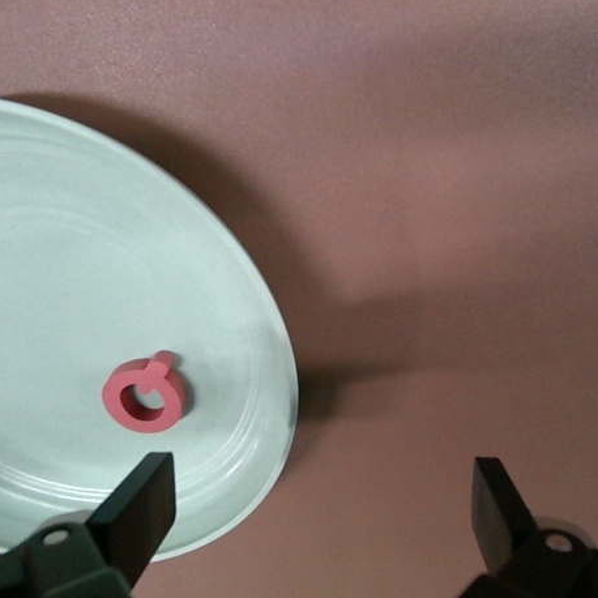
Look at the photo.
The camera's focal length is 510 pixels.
Q: Is the mint green plate at pixel column 39, row 259 left or right of the robot hand?
A: left
Q: Find the gripper-frame vertical offset from the pointing axis to the red letter at pixel column 144, row 394. Answer in cm.
A: 1.4 up
Q: I need the approach-axis distance from the fingertips to the mint green plate at pixel column 39, row 259. Answer in cm. Digits only.
A: 3.5
Q: Is the red letter at pixel column 144, row 394 beyond where the jaws end up after a 8 centimetres advance along their pointing direction?
A: Nope.
Q: Give the lateral move that would center the gripper on the red letter at pixel column 144, row 394. Answer in cm.
A: 7.9 left
